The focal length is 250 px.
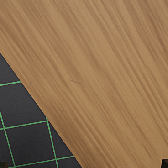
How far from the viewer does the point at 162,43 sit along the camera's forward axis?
0.753 feet

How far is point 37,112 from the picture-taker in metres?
0.240

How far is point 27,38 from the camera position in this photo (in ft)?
0.725

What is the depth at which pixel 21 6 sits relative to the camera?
0.215 metres

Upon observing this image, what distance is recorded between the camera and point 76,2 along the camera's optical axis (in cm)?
21.7

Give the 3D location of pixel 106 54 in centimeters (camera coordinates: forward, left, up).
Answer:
(22.9, -2.1, 2.7)

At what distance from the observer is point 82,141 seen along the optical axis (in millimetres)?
246

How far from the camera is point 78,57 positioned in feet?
0.747

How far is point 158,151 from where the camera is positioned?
0.833 feet

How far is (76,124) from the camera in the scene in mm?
242
